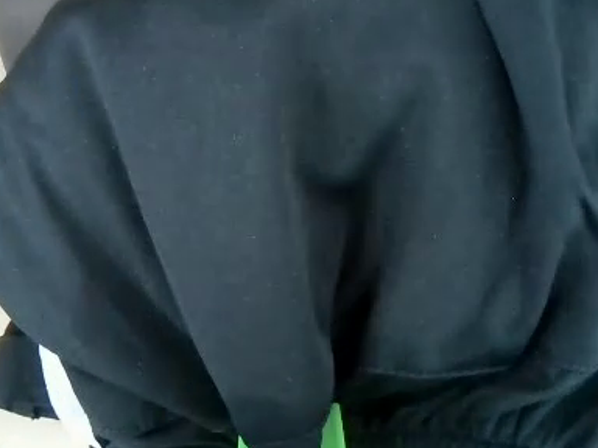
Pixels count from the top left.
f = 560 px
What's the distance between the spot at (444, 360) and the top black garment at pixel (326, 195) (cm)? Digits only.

4.6

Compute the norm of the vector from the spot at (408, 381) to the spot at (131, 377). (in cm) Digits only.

6.3

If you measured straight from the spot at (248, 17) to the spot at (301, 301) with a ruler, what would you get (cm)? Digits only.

5.8

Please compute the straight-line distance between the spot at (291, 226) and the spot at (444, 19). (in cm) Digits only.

5.5

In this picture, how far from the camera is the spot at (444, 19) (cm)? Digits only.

11.3

